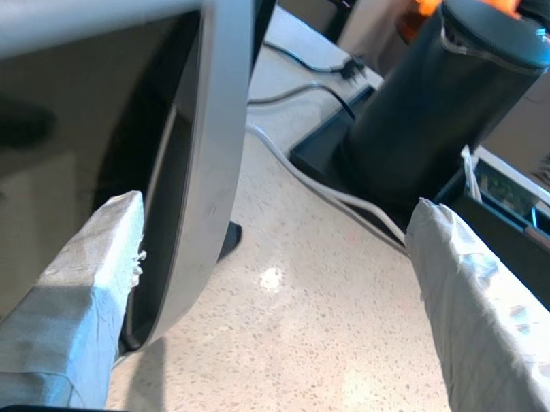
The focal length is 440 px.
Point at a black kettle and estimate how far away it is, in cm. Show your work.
Pixel: (431, 103)
Edge pixels: (396, 65), (480, 140)
Size in the image = √((480 - 396)² + (140 - 65)²) = 113 px
True size ≈ 11.2 cm
Distance = focal length × true size / size in the image = 440 × 11.2 / 113 = 43.6 cm
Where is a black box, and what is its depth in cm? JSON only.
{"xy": [539, 259], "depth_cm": 41.5}
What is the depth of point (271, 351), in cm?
37.4
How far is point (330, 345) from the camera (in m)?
0.393
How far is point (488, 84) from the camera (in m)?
0.386
